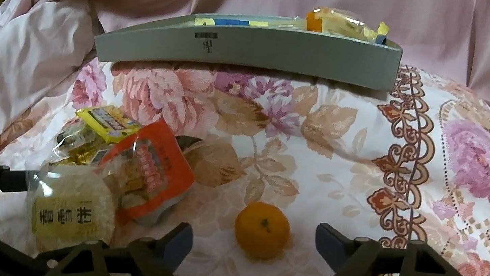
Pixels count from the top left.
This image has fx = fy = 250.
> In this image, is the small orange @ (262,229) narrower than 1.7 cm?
no
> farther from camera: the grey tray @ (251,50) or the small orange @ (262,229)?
grey tray
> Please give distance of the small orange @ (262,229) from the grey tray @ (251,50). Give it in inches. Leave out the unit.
5.6
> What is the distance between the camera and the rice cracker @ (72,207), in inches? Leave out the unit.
5.3
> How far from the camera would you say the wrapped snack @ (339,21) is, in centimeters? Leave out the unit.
17.1
